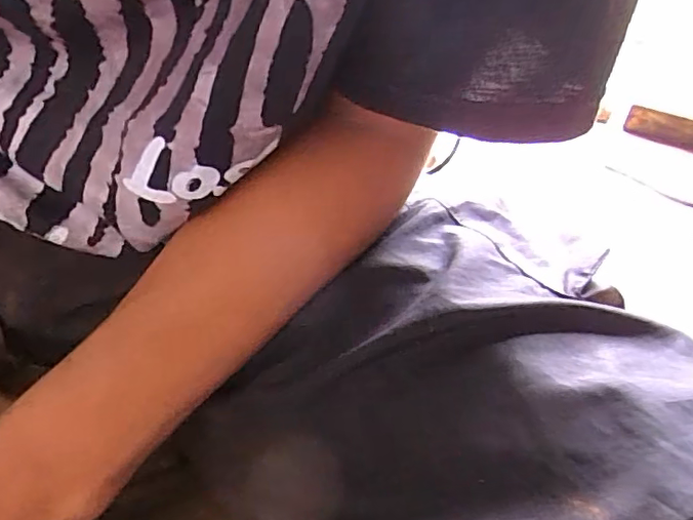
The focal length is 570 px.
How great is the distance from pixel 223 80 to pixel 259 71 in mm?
17

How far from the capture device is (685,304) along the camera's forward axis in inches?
34.12

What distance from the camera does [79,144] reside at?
271 mm

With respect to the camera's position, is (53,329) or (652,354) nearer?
(652,354)

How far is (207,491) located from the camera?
0.311 meters

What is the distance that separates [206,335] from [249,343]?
0.021 m

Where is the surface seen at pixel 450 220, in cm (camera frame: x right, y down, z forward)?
(5.8, -2.2, 31.7)

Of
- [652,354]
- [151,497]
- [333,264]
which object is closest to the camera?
[652,354]

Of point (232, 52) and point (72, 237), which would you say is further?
point (72, 237)

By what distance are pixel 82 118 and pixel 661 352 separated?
0.924ft

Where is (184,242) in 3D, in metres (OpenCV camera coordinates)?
(-0.077, -0.008, 0.273)

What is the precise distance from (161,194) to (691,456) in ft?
0.766

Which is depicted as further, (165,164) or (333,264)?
(333,264)

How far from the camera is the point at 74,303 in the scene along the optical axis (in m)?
0.353

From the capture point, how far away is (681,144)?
3.402 feet

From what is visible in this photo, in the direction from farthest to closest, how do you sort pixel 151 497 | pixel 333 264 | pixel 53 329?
pixel 53 329 > pixel 151 497 > pixel 333 264

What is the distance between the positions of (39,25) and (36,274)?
167 mm

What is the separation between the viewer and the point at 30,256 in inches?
13.58

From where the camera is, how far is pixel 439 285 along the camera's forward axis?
0.268 meters

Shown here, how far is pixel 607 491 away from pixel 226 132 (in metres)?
0.197

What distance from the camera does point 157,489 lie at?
319 mm

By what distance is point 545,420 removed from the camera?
0.734ft

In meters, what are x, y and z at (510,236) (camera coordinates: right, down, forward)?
(0.090, -0.013, 0.313)
